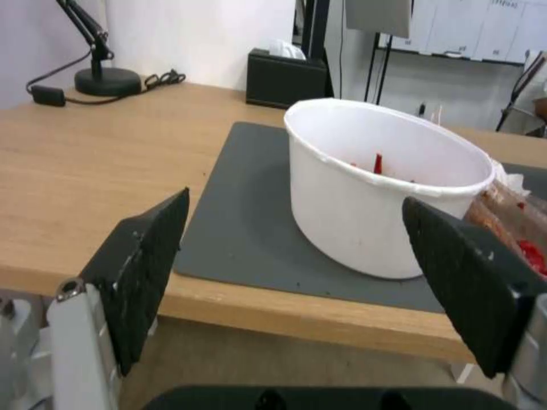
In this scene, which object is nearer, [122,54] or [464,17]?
[122,54]

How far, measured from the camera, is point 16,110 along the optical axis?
1.702 feet

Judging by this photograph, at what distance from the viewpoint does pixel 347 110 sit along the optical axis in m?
0.42

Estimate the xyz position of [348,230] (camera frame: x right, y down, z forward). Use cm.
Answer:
(7.5, 1.8, 27.4)

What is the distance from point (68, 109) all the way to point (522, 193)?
0.87m

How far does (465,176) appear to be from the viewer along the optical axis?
314mm

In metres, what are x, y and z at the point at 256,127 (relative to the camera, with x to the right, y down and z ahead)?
(-0.036, -0.127, 0.595)

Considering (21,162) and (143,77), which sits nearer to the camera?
(21,162)

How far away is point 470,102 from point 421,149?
10.525ft

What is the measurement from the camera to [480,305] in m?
0.08

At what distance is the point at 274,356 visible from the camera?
112.2 cm

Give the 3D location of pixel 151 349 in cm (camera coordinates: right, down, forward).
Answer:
(-48.0, 42.9, 109.0)

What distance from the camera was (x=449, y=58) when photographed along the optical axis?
8.499 ft

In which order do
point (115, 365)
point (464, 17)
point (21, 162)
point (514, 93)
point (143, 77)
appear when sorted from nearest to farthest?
1. point (115, 365)
2. point (21, 162)
3. point (143, 77)
4. point (514, 93)
5. point (464, 17)

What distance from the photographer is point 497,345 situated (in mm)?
76

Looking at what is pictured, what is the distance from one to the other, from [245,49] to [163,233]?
0.78 metres

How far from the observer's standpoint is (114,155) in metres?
0.43

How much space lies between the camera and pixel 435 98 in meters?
2.88

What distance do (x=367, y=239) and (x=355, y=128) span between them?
0.19 m

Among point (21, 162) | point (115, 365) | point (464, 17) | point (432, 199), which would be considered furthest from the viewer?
point (464, 17)

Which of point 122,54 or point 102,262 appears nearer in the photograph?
point 102,262

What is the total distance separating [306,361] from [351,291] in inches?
37.04

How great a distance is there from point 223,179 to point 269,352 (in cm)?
86.5
